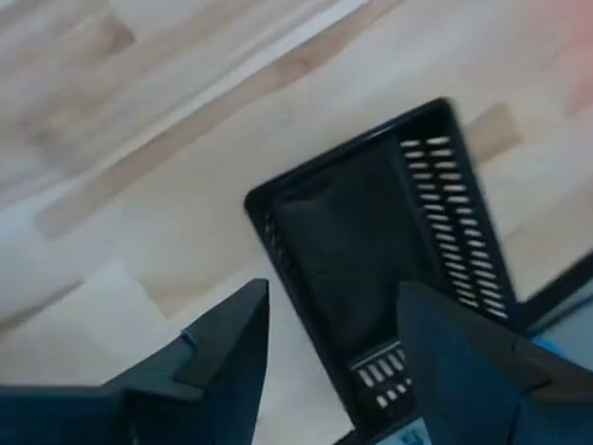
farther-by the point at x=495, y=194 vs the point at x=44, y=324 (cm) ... 3.9
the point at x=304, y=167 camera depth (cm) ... 24.0
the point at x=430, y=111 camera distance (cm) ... 22.6
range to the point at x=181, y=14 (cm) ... 23.2
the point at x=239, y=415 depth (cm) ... 7.3
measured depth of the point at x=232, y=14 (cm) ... 23.7
